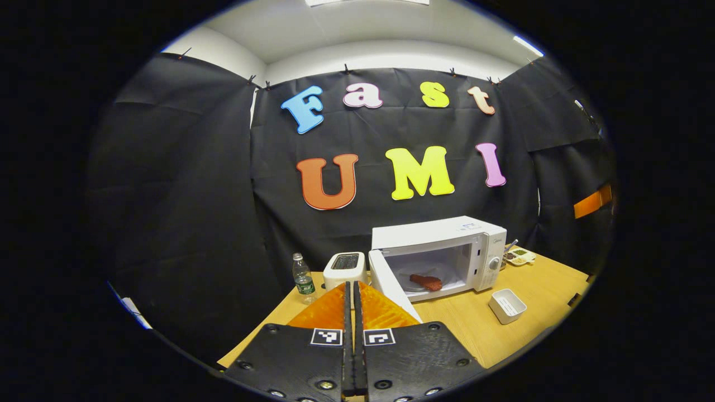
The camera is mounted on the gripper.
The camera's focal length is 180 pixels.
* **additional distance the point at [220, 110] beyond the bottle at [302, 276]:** 83 mm
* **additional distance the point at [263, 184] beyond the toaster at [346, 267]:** 304 mm
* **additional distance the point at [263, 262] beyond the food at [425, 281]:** 290 mm
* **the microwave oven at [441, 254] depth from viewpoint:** 605 mm
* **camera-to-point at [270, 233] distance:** 828 mm
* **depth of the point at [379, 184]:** 837 mm
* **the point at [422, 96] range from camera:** 812 mm
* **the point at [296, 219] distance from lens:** 824 mm
